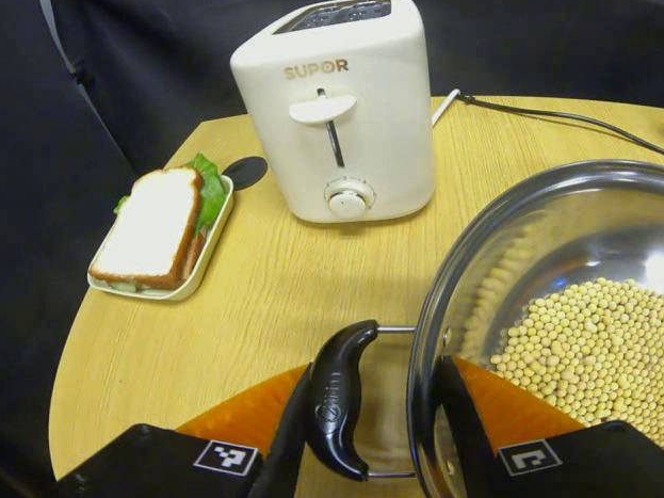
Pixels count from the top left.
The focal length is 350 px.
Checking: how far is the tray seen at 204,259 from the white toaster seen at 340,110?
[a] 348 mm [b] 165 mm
[b]
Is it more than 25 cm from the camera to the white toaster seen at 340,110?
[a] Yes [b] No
[b]
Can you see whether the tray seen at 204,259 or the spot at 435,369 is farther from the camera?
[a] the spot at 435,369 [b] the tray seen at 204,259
[b]
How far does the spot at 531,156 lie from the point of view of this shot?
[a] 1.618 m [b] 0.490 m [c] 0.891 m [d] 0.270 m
[d]
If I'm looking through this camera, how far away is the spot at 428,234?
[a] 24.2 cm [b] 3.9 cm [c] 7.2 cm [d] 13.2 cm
[a]
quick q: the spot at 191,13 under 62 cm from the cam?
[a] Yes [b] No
[a]
